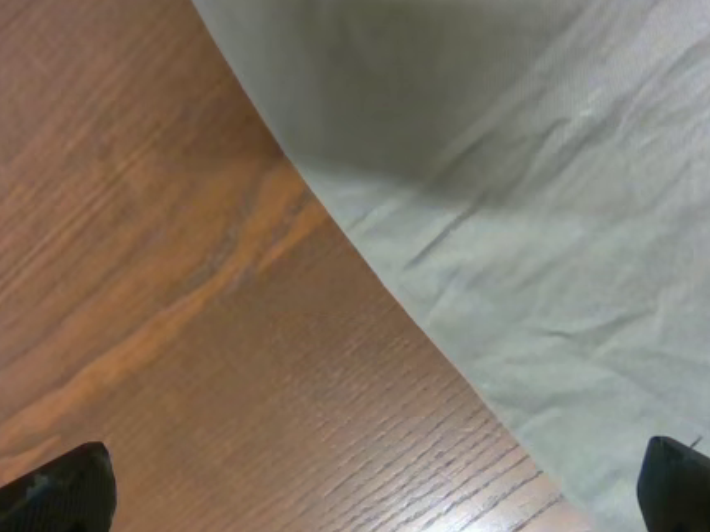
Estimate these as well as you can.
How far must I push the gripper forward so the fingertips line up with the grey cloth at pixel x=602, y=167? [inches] Approximately 5.5 in
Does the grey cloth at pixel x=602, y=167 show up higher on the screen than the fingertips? Yes
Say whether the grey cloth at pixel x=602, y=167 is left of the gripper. No
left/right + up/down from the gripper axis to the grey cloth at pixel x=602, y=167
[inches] 3.5 in right, then 1.1 in up
